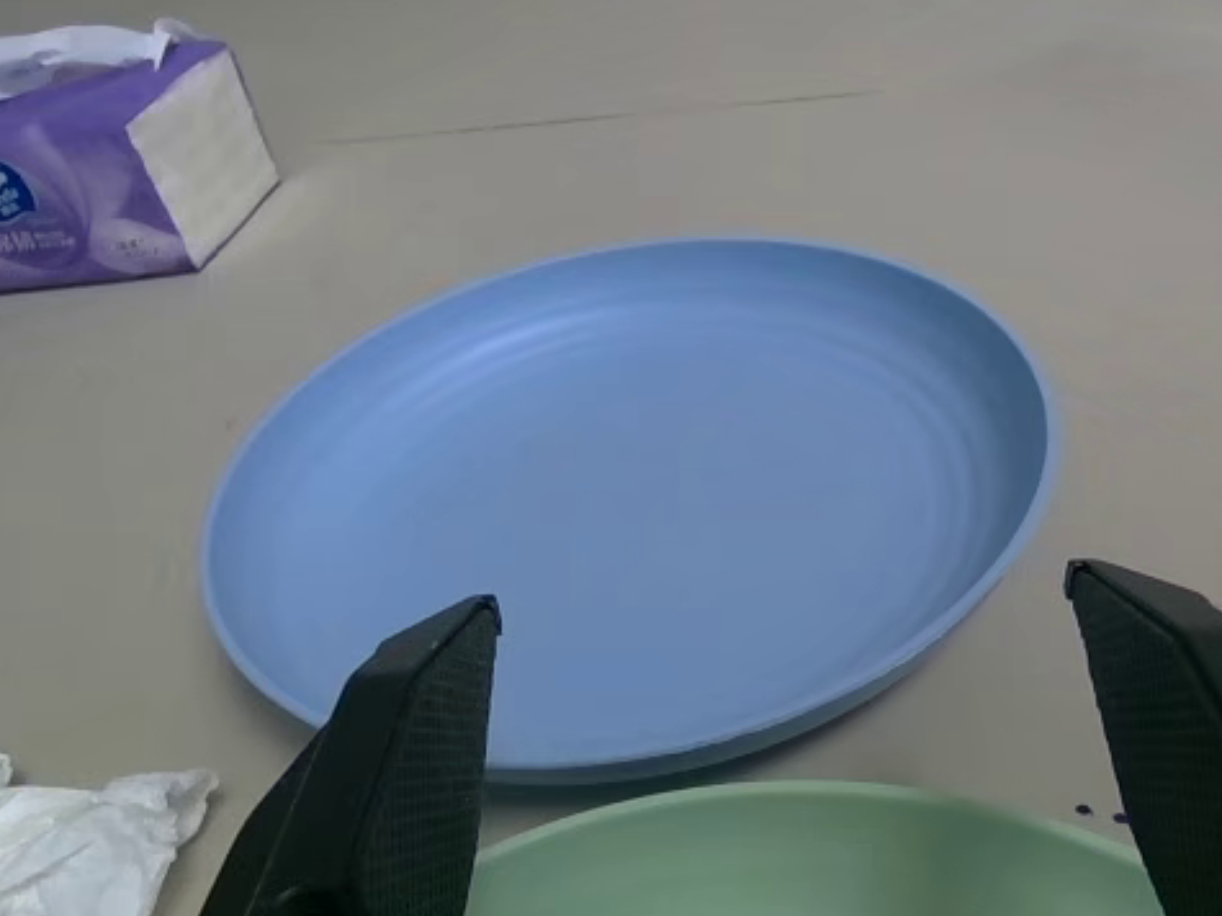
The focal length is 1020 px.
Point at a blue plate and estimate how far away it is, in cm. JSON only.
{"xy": [734, 469], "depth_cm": 25.6}
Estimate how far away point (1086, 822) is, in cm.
17.6
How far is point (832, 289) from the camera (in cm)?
29.0
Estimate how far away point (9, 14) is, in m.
0.926
